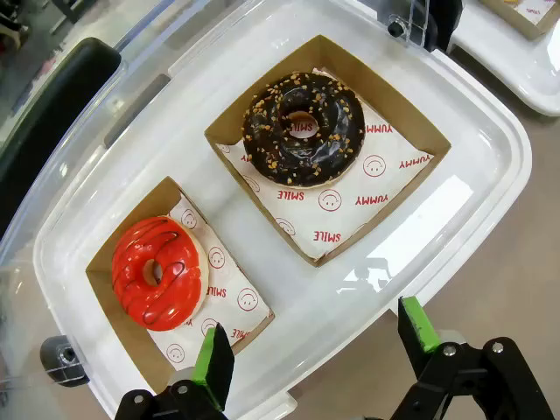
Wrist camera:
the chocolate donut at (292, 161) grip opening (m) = 0.090
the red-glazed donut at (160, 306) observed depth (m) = 0.229
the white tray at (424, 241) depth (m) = 0.218
